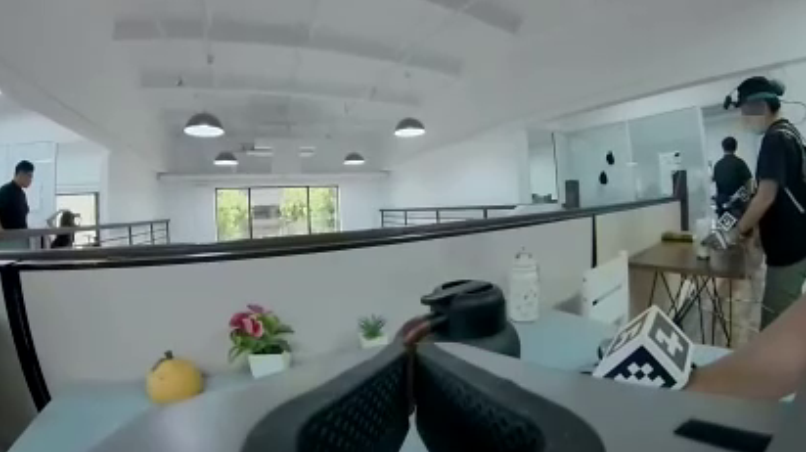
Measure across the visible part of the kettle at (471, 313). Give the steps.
Real size ≈ 10.4 cm
Endpoints: (424, 303), (507, 321)
Size in the image = √((507 - 424)² + (321 - 303)²) = 85 px
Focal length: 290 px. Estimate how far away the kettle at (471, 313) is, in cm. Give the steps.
Distance from the camera = focal length × real size / size in the image = 290 × 10.4 / 85 = 35.5 cm
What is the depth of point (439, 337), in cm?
33.2
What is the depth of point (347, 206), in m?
6.366
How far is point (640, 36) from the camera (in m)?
2.580
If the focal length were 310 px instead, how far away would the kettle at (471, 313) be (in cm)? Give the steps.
Distance from the camera = focal length × real size / size in the image = 310 × 10.4 / 85 = 37.9 cm
